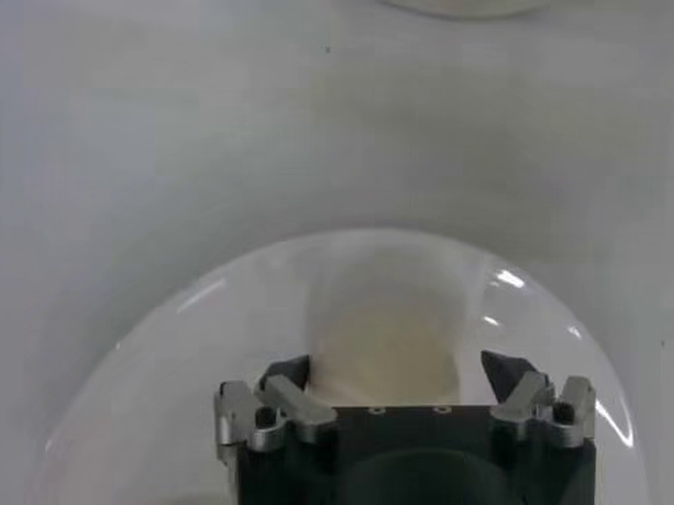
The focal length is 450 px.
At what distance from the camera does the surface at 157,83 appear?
23.1 cm
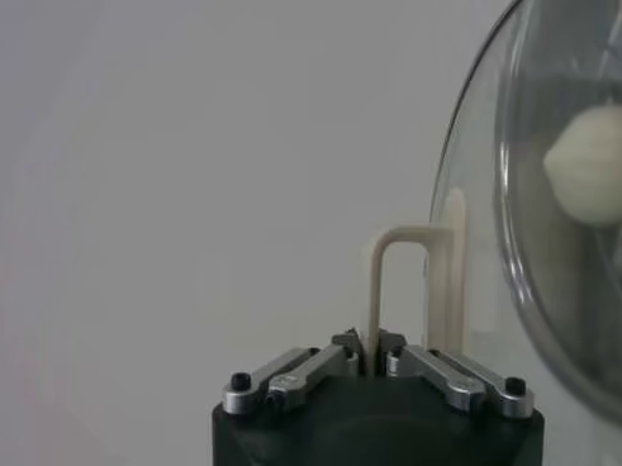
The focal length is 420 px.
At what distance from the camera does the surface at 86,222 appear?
52.6 cm
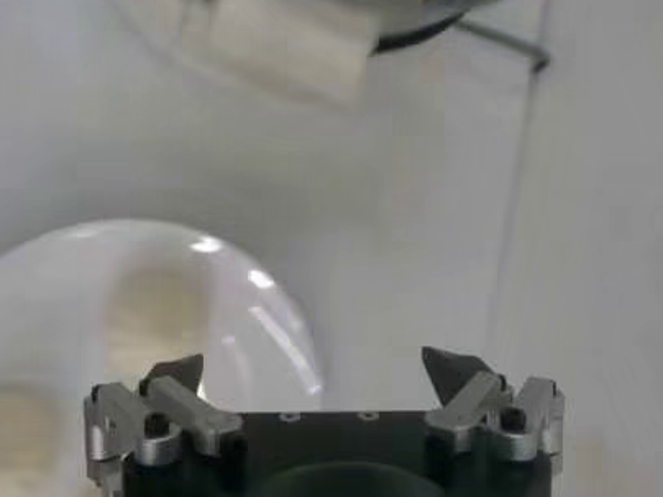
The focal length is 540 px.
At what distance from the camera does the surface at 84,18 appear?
39.5 cm
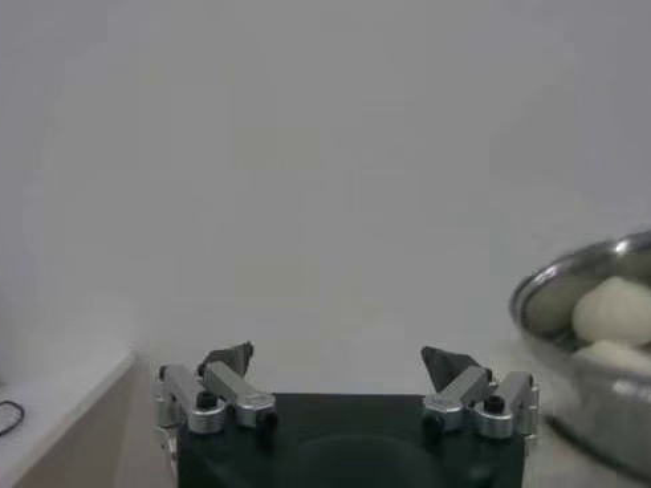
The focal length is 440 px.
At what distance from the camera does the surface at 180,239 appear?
62.7 cm
